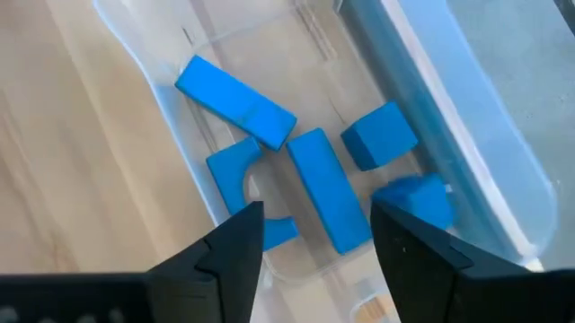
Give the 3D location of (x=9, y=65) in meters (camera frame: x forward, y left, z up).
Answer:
(0.190, 0.186, 0.064)

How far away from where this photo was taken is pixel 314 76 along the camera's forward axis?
206 millimetres

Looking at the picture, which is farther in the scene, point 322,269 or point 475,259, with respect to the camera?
point 322,269

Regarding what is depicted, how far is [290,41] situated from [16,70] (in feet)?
0.600

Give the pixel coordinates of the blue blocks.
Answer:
(320, 187)

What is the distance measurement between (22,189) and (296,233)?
17.5cm

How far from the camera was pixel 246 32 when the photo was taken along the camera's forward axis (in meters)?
0.206

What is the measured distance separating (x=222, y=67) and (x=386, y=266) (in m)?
0.167

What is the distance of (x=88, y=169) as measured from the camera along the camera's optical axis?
18.7cm

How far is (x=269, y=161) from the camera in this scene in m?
0.197

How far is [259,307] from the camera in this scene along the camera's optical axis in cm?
18.6

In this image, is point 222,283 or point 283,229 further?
point 283,229

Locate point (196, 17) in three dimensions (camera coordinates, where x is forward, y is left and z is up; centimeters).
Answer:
(20.4, 6.8, 10.2)

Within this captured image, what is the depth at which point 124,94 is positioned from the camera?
0.194m

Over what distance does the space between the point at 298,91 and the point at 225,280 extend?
16.0 centimetres

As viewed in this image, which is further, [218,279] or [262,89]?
[262,89]

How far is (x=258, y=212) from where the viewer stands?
95 millimetres

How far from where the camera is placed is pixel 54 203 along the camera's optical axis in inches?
7.19
